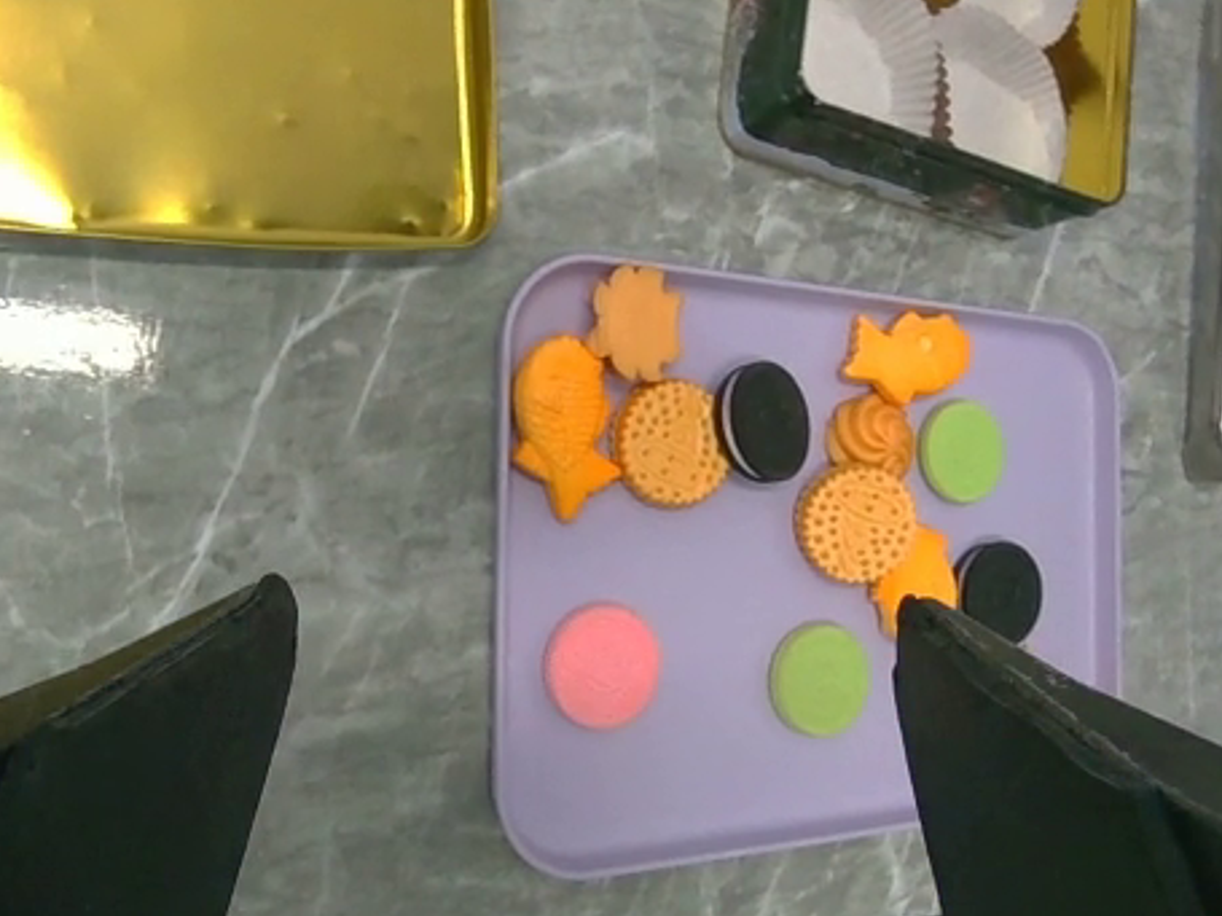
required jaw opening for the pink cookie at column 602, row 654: 4.4 cm.
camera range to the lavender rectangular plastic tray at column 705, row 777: 40.1 cm.
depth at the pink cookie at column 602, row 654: 37.8 cm.
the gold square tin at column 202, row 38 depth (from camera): 32.8 cm.
